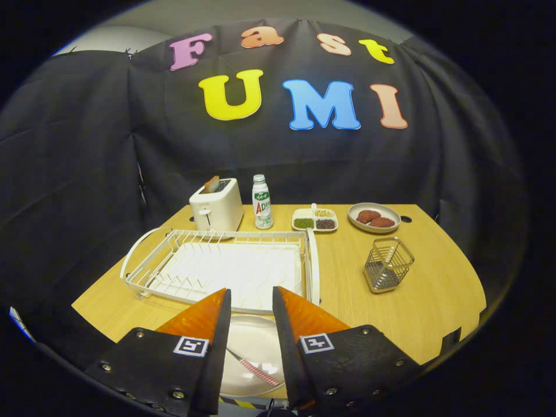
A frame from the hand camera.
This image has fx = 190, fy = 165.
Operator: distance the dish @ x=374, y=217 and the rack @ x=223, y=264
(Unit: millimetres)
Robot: 504
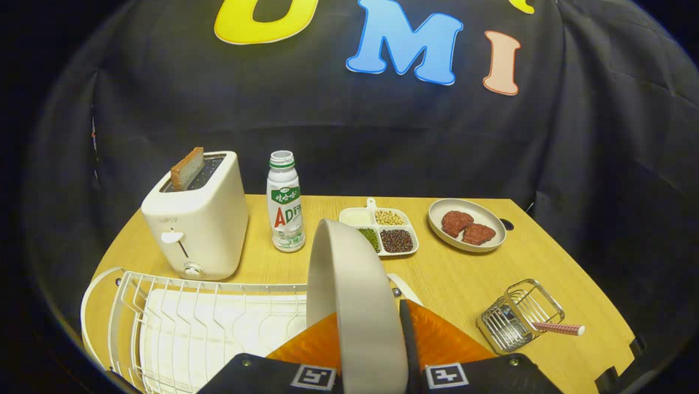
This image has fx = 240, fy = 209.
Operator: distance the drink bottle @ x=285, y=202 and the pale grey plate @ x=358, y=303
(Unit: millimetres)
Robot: 287
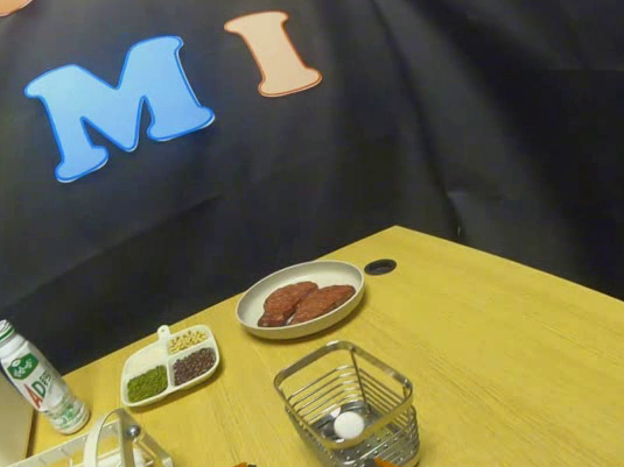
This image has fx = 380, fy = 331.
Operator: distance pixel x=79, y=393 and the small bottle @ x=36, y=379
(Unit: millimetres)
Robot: 159
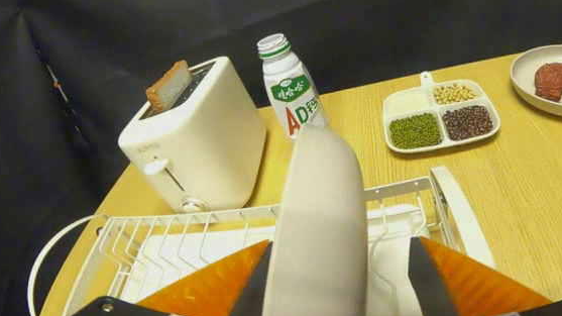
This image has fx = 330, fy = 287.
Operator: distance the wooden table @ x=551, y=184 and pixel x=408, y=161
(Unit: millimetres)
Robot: 172
